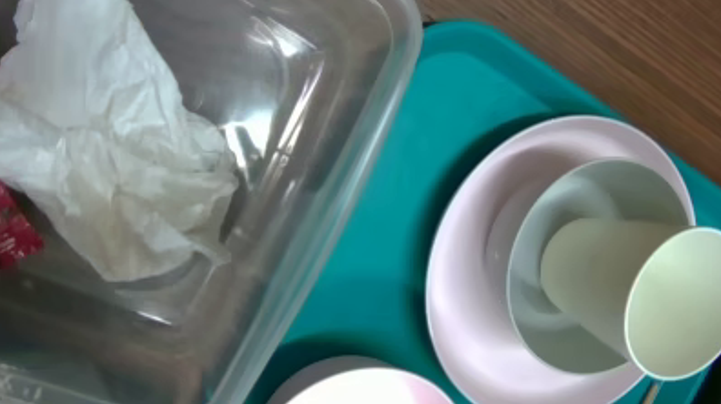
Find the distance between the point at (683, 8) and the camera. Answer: 37.1 cm
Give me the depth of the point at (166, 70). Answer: 25.9 cm
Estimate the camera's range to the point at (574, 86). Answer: 34.1 cm
